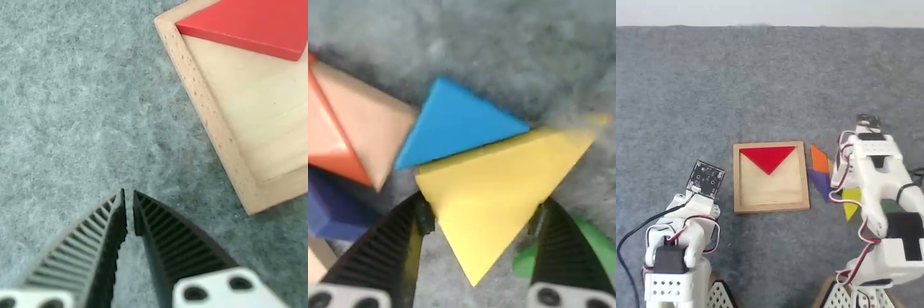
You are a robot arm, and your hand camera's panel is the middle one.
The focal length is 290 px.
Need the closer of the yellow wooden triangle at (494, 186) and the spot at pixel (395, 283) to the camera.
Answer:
The spot at pixel (395, 283).
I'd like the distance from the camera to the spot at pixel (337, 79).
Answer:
About 8.9 centimetres.
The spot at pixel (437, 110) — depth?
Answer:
About 9.1 centimetres.
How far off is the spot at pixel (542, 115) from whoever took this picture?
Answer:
About 9.9 centimetres.
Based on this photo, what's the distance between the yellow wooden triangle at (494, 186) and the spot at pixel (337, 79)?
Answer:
About 6.3 centimetres.
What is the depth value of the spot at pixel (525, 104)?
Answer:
About 9.7 centimetres.
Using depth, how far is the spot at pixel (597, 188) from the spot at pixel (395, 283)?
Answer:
About 8.3 centimetres.
